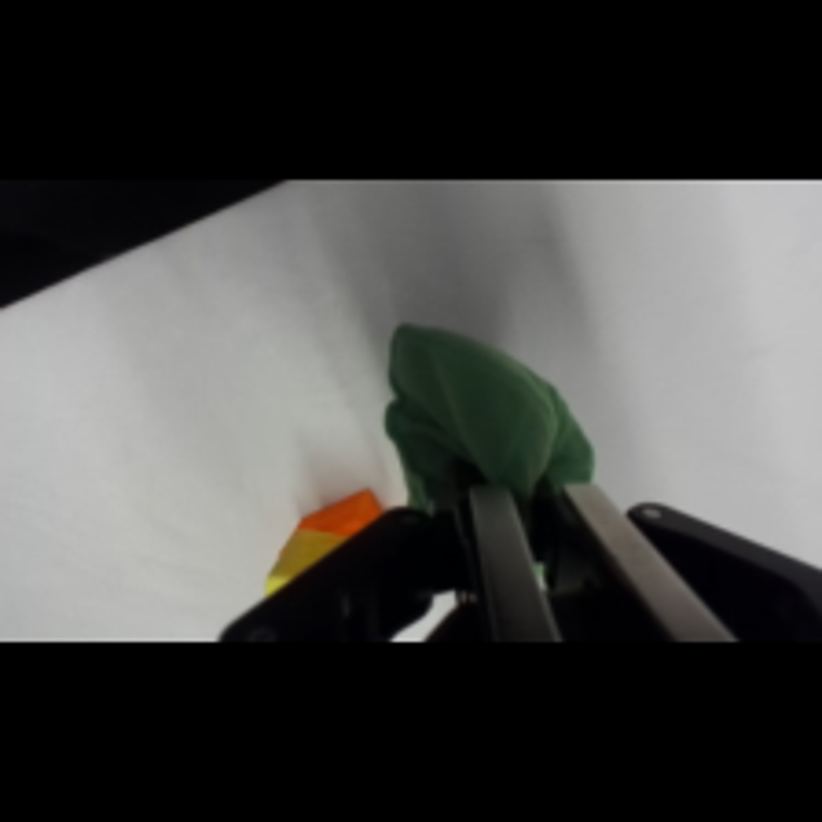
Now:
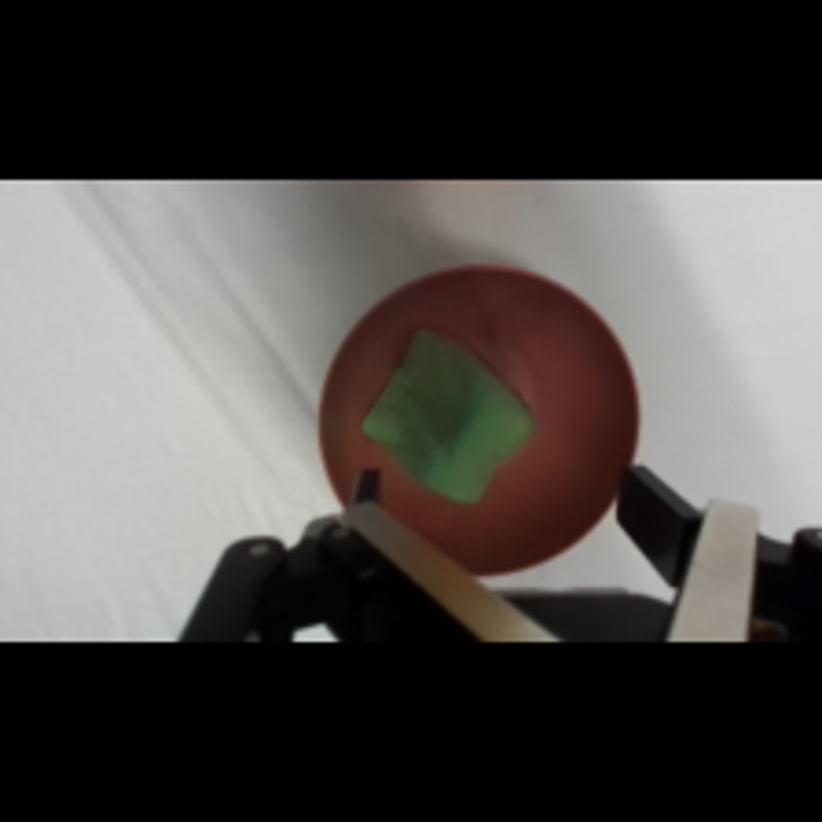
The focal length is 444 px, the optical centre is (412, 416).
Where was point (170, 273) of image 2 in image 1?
[93, 611]
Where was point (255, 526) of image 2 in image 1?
out of view
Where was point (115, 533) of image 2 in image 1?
out of view
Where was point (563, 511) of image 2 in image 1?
out of view
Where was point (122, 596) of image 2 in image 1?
out of view
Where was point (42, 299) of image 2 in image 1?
out of view
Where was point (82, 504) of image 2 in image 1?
out of view
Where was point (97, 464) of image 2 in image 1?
out of view
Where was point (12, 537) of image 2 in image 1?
out of view
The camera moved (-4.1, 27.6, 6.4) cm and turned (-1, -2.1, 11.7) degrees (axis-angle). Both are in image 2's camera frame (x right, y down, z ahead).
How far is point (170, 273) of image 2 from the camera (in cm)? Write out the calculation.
In image 1: (93, 611)
Lens distortion: small
Without the rotation = (93, 611) rotated by (1, 2.1, -11.7) degrees = (163, 654)
Shift in y = 654 - 273 = 381 px
Pixels from centre = 654 - 416 = 238 px
Depth = (focal length × move down - pixels from centre × move ahead) / shift = (444 × 27.6 - 238 × 6.4) / 381 = (12254.4 - 1523.2) / 381 = 10731.2 / 381 = 28.2 cm
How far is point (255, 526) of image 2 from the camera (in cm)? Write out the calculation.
In image 1: out of view, so can't triangulate
Depth by eye ≈ 32.0 cm
